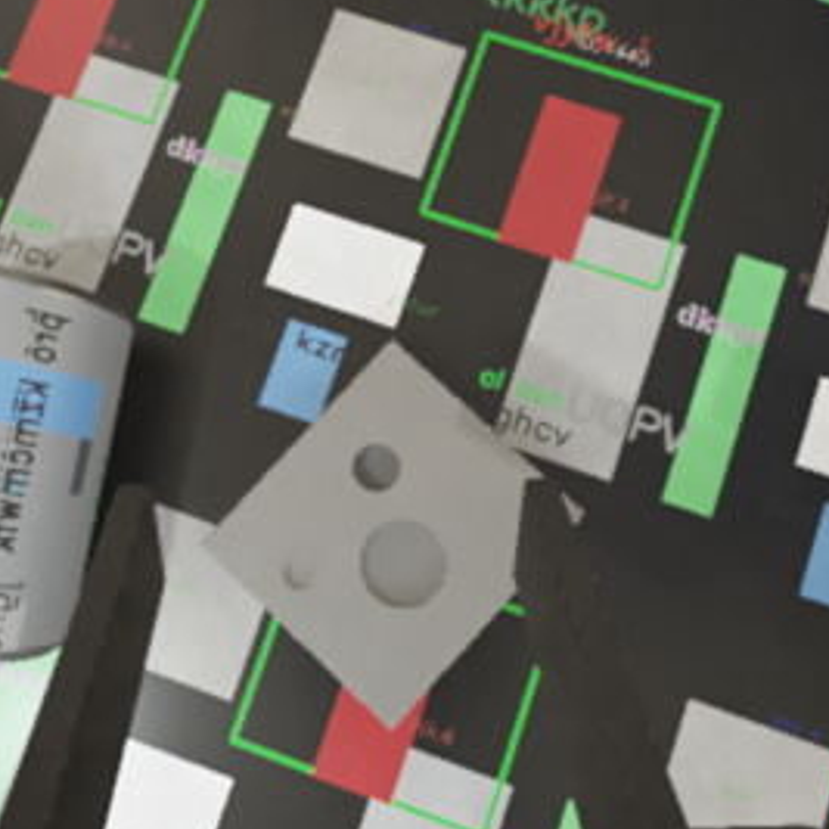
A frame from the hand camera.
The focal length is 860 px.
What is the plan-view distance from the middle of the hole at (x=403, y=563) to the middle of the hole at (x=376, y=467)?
1.3 in
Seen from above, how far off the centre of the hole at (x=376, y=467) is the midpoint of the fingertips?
0.7 in
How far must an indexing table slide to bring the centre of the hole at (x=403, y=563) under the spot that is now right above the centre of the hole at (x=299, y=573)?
1.3 in
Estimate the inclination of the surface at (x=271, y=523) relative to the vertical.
90 degrees
